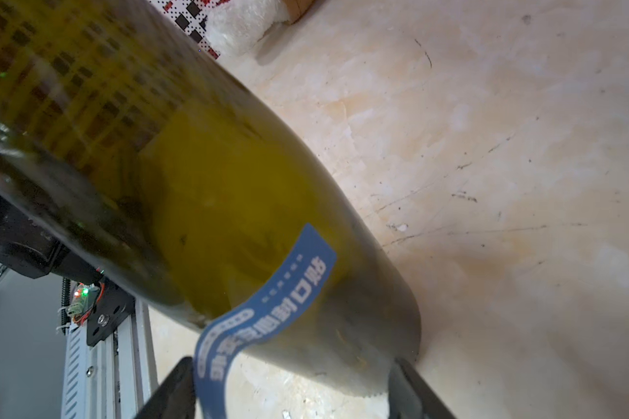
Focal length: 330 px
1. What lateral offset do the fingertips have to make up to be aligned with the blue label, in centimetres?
0.1 centimeters left.
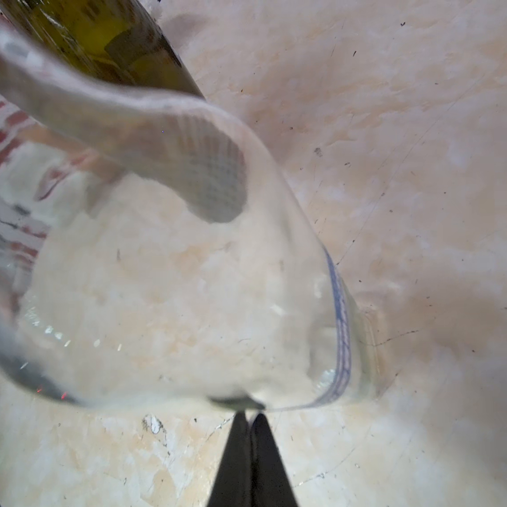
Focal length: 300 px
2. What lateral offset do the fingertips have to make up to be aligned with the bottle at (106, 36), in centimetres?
7.8 centimeters left.
